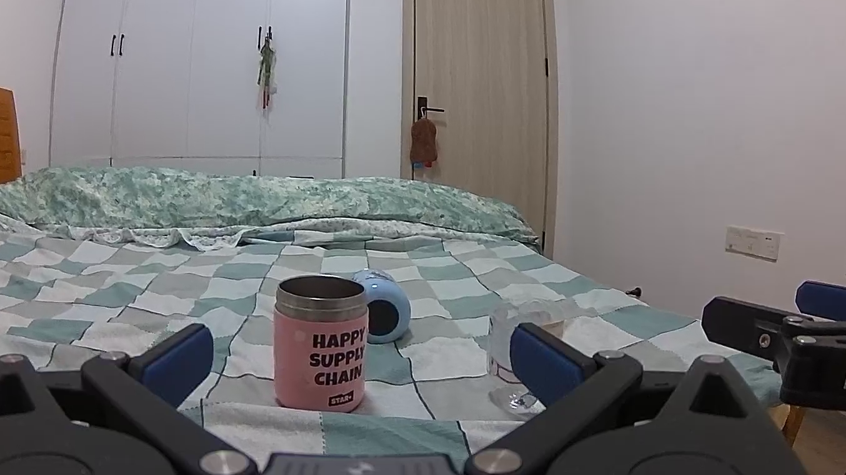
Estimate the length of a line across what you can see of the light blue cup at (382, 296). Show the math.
Actual span ≈ 9.4 cm
Edge pixels: (376, 270), (394, 341)
Apparent span = √((394 - 376)² + (341 - 270)²) = 73 px
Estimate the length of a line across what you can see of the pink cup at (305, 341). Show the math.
Actual span ≈ 7.6 cm
Edge pixels: (273, 339), (365, 345)
Apparent span = √((365 - 273)² + (345 - 339)²) = 92 px
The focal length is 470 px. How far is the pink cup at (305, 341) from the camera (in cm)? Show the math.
Depth = focal length × actual span / apparent span = 470 × 7.6 / 92 = 38.8 cm
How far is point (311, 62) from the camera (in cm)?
234.6
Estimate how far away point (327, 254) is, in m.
1.066
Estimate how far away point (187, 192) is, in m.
1.321
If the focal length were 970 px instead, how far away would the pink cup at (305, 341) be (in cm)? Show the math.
Depth = focal length × actual span / apparent span = 970 × 7.6 / 92 = 80.1 cm
